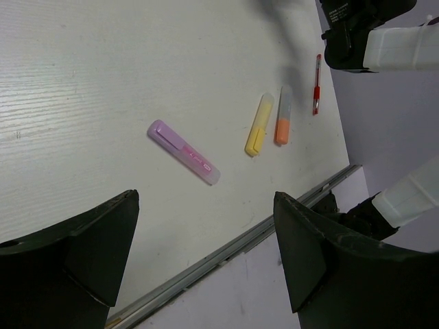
Prompt: How wide is the purple highlighter at <183, 152> from the gripper's point of view, in inches? Round it. Just the number.
Response: 1

Prompt: How far from the camera would you say the purple highlighter at <183, 152> is, in inches? Round it. Just the number.
Response: 13

Prompt: Need depth of the yellow highlighter at <258, 125> from the camera. (in inches) Round it. Just the number.
Response: 17

